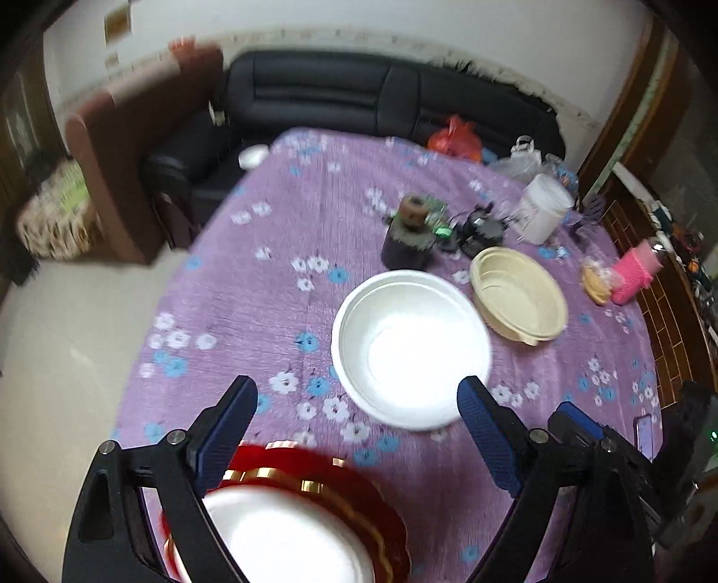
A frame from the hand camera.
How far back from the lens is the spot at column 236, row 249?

About 32.1 centimetres

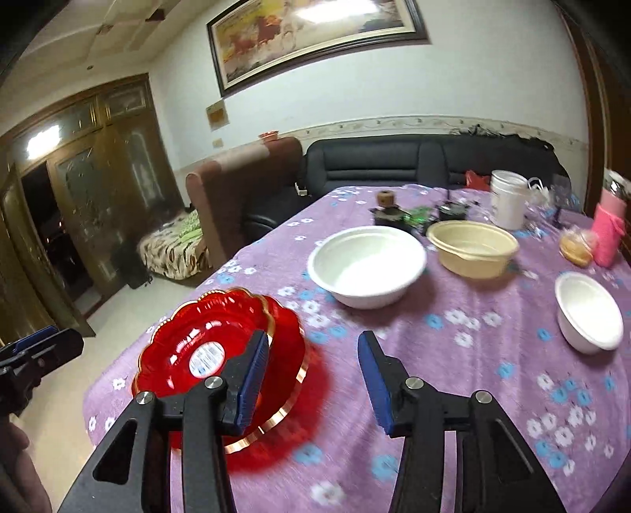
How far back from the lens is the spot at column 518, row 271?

About 27.1 centimetres

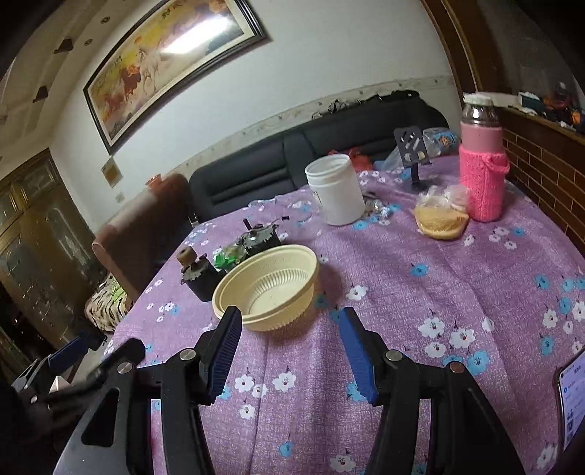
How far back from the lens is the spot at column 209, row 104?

About 135.3 centimetres

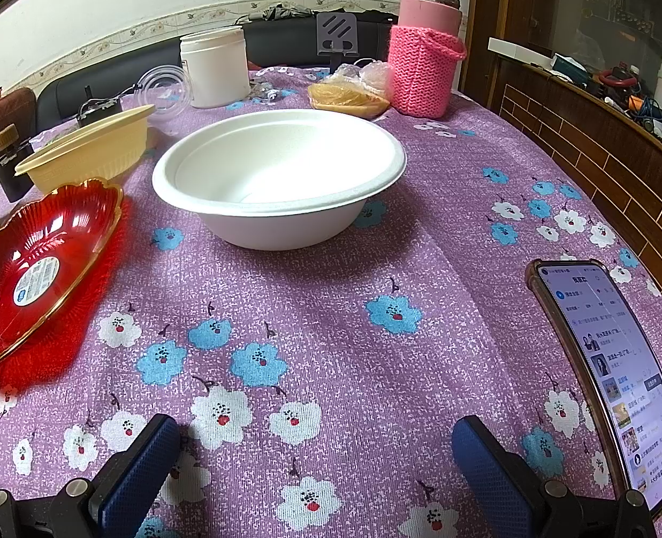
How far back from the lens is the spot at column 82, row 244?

About 17.6 centimetres

